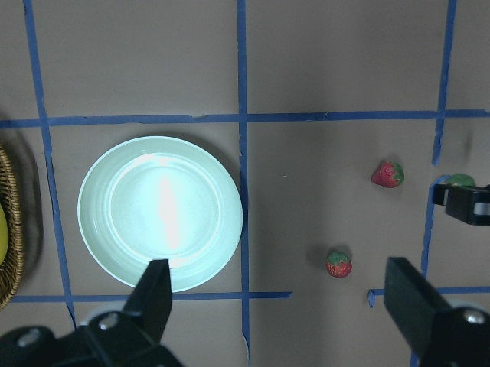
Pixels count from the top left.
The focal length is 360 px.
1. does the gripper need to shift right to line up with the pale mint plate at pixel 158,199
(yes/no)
No
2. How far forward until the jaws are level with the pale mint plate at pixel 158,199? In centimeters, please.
Approx. 28.0 centimeters
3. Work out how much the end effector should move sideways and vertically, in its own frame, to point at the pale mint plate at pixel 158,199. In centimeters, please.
Left 13.2 centimeters / down 4.1 centimeters
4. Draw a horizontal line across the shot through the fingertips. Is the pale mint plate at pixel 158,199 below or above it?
Above
